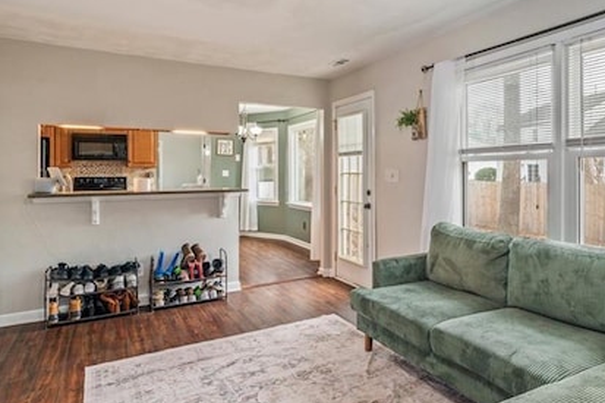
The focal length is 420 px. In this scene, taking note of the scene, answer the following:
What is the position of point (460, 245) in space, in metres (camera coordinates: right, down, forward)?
(1.14, 0.31, 2.91)

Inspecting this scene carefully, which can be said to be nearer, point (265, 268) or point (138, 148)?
point (138, 148)

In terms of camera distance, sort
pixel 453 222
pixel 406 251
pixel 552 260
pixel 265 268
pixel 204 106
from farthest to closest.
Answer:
pixel 265 268 → pixel 204 106 → pixel 406 251 → pixel 453 222 → pixel 552 260

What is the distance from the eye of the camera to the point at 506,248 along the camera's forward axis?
2632 millimetres

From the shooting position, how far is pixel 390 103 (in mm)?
4230

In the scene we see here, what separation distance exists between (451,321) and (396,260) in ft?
2.90

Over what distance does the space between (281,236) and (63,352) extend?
186 inches

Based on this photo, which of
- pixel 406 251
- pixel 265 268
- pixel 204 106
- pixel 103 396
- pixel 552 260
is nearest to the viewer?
pixel 552 260

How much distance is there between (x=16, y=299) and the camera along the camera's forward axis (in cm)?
430

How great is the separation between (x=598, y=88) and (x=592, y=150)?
385 millimetres

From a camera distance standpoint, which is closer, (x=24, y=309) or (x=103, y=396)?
(x=103, y=396)

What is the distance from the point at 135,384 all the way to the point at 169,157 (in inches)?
101

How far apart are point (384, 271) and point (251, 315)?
158cm

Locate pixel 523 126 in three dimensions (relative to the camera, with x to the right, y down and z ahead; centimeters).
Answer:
(161, -54, 282)

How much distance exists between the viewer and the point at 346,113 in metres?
5.06

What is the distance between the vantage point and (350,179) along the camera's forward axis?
5111 millimetres

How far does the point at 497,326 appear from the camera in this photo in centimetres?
219

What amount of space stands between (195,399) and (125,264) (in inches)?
87.0

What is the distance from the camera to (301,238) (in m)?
7.55

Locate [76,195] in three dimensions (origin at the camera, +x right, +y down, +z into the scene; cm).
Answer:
(-202, -8, 420)

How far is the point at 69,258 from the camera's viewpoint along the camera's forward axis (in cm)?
442

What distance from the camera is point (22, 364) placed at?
3388mm

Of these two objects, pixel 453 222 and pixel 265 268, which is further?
pixel 265 268
